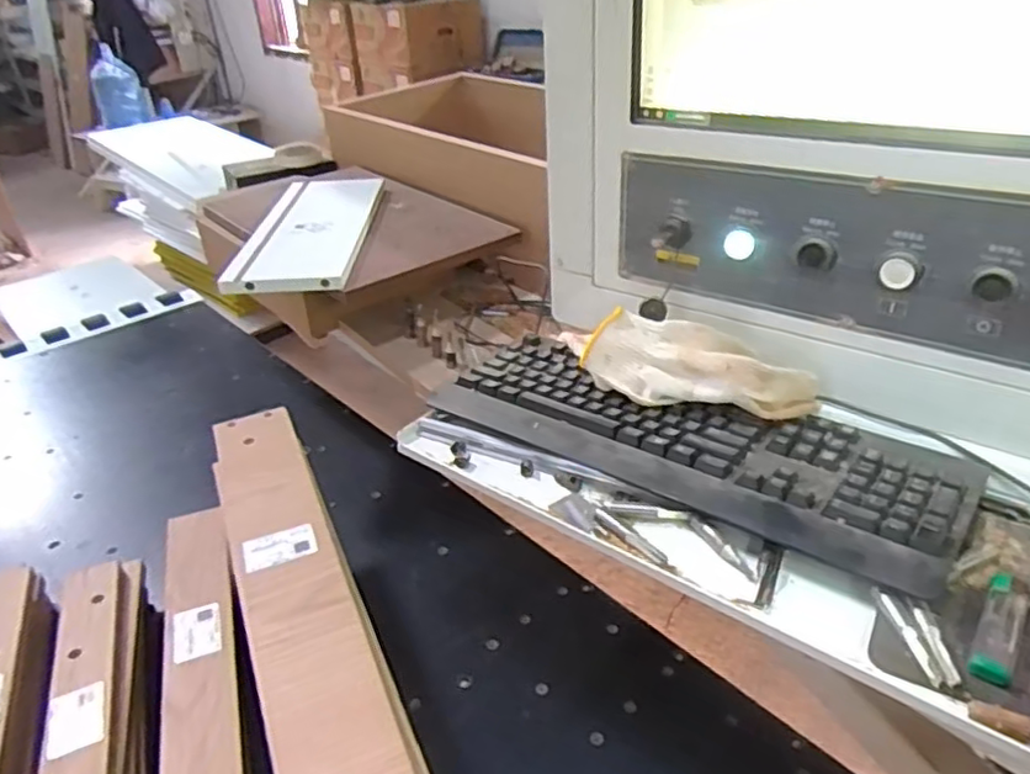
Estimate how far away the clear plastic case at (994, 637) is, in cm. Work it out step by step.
Opposite edges: (1012, 575), (985, 682)
Real span ≈ 6.9 cm
Span in the image = sqrt((1012 - 985)^2 + (682 - 575)^2) = 110 px
Focal length ≈ 730 px
Distance = focal length * real span / span in the image = 730 * 6.9 / 110 = 45.8 cm
